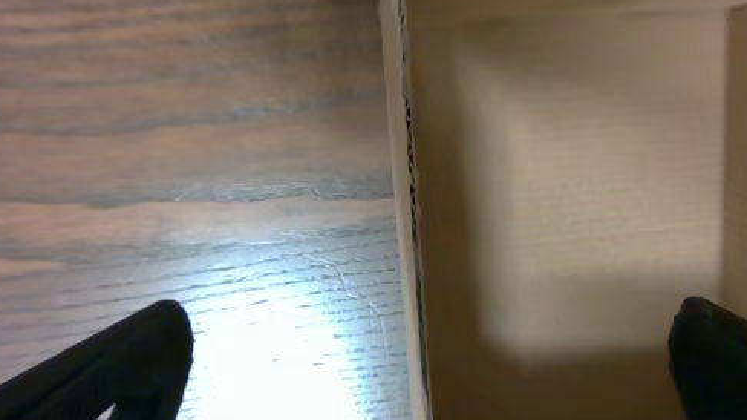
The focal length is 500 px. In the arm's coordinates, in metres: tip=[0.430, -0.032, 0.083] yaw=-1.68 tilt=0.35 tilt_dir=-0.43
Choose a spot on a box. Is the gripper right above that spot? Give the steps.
Box: at (652, 54)
Going straight down, the gripper lands at: (398, 226)
Offset right in the picture: about 0.097 m
Offset up in the picture: about 0.065 m
Picture right, in the arm's axes = (cos(yaw), sin(yaw)) = (cos(-1.68), sin(-1.68)) = (-0.109, -0.994)
Picture up, in the arm's axes = (-sin(yaw), cos(yaw)) = (0.994, -0.109)
Move = offset right * picture right + offset up * picture up = 0.097 * (-0.109, -0.994) + 0.065 * (0.994, -0.109) = (0.054, -0.104) m
Goal = tip + move = (0.430, -0.032) + (0.054, -0.104) = (0.484, -0.136) m
Distance to move = sqrt(0.054^2 + (-0.104)^2) = 0.117 m
Lined up (within 0.02 m)? 0.117 >= 0.02, so no
